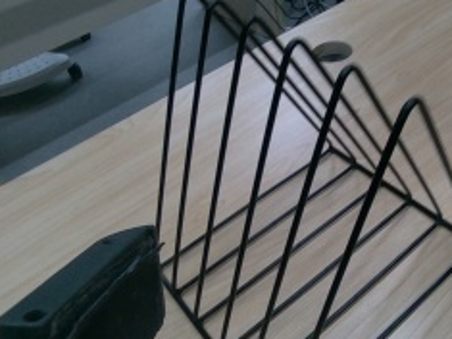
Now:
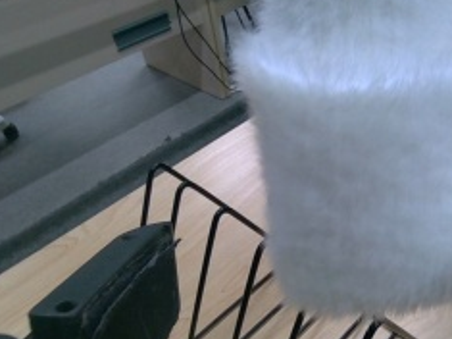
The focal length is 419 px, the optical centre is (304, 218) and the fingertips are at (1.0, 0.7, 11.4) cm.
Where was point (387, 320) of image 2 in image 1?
[430, 211]
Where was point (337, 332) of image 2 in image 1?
[374, 220]
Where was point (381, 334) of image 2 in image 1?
[423, 222]
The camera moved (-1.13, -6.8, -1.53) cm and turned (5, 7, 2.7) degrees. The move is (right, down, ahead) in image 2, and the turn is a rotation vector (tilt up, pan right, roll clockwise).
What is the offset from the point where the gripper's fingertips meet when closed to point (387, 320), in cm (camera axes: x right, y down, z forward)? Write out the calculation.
Same point in image 1: (430, 211)
Lens distortion: small
With the camera's turn undone = (430, 211) rotated by (-5, -7, -2.7) degrees = (376, 243)
Parallax in y = 243 - 320 = -77 px
Pixels from centre = 243 - 218 = 25 px
Depth = (focal length · move down - pixels from centre · move ahead) / parallax = (419 · (-6.8) - 25 · (-1.53)) / (-77) = (-2849.2 - (-38.25)) / (-77) = -2810.95 / (-77) = 36.5 cm
Right of the camera = (x - centre x) · depth / focal length = (387 - 304) · 36.5 / 419 = 7.2 cm
Down from the camera = (y - centre y) · depth / focal length = (320 - 218) · 36.5 / 419 = 8.9 cm
From the fingertips = (right, down, depth) - fingertips = (7.2, 8.9, 36.5) - (1.0, 0.7, 11.4) = (6.2, 8.2, 25.1) cm
Is that point where the fingertips would close? no
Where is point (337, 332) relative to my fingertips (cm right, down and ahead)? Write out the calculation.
Same point in image 1: (374, 220)
Lens distortion: small
With the camera's turn undone = (374, 220) rotated by (-5, -7, -2.7) degrees = (323, 254)
Parallax in y = 254 - 332 = -78 px
Pixels from centre = 254 - 218 = 36 px
Depth = (focal length · move down - pixels from centre · move ahead) / parallax = (419 · (-6.8) - 36 · (-1.53)) / (-78) = (-2849.2 - (-55.08)) / (-78) = -2794.12 / (-78) = 35.8 cm
Right of the camera = (x - centre x) · depth / focal length = (337 - 304) · 35.8 / 419 = 2.8 cm
Down from the camera = (y - centre y) · depth / focal length = (332 - 218) · 35.8 / 419 = 9.7 cm
From the fingertips = (right, down, depth) - fingertips = (2.8, 9.7, 35.8) - (1.0, 0.7, 11.4) = (1.8, 9.0, 24.4) cm
Is that point where the fingertips would close? no
